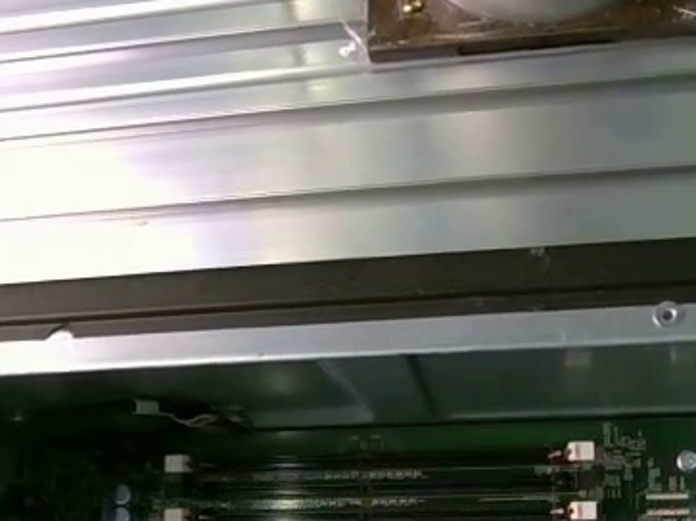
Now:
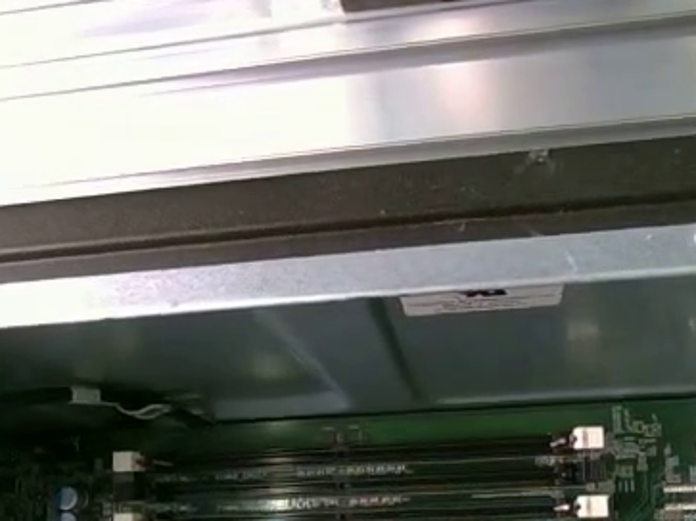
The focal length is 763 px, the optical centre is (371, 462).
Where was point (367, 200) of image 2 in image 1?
[409, 280]
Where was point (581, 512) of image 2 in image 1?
[574, 515]
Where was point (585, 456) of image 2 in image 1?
[578, 467]
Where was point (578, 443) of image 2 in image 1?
[572, 455]
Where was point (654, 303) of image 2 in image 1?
[631, 349]
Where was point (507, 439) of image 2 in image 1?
[510, 450]
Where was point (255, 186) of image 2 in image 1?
[324, 267]
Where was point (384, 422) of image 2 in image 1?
[403, 433]
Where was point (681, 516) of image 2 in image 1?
[661, 520]
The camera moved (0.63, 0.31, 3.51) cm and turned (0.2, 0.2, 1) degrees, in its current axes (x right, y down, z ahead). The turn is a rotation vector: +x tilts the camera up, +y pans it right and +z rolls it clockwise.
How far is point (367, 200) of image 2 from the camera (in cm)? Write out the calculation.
Match in image 1: (409, 280)
Lens distortion: small
Without the rotation = (409, 280) rotated by (-0.2, -0.2, -1) degrees = (403, 282)
Parallax in y = 282 - 200 = 82 px
Pixels from centre = 282 - 462 = -180 px
Depth = (focal length * move down - pixels from centre * move ahead) / parallax = (763 * 0.31 - (-180) * 3.51) / 82 = (236.53 - (-631.8)) / 82 = 868.33 / 82 = 10.6 cm
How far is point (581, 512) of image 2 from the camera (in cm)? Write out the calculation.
Match in image 1: (574, 515)
Lens distortion: small
Without the rotation = (574, 515) rotated by (-0.2, -0.2, -1) degrees = (572, 514)
Parallax in x = 572 - 581 = -9 px, too small to triangulate
Depth by eye ~ 22.3 cm
